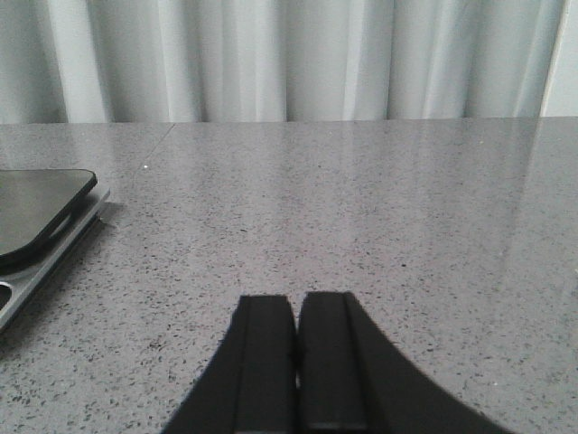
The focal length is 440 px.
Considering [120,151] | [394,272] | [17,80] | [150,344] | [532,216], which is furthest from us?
[17,80]

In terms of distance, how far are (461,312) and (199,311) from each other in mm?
156

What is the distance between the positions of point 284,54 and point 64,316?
1.683 ft

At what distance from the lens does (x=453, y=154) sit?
0.54m

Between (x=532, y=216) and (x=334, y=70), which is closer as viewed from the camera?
(x=532, y=216)

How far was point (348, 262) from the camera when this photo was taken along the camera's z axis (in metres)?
0.31

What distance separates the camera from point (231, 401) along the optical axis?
0.07 metres

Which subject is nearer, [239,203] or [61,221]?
[61,221]

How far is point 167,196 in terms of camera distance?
422mm

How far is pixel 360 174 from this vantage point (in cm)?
47.6

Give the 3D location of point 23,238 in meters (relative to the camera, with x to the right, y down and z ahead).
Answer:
(-0.159, 0.019, 0.272)

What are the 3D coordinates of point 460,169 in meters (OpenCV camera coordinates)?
(0.189, -0.040, 0.486)

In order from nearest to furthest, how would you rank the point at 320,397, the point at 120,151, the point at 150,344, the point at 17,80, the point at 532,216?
1. the point at 320,397
2. the point at 150,344
3. the point at 532,216
4. the point at 120,151
5. the point at 17,80

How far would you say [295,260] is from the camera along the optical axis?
1.039 feet

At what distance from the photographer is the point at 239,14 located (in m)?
0.65

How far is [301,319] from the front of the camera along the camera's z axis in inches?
3.95

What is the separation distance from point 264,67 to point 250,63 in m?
0.03

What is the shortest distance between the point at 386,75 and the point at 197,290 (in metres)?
0.52

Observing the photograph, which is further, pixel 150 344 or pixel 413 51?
pixel 413 51

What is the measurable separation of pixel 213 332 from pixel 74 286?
10.6cm

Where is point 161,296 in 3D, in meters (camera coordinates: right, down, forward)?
(-0.078, 0.056, 0.279)

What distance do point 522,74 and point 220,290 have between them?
0.62 meters

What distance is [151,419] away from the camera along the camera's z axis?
198mm
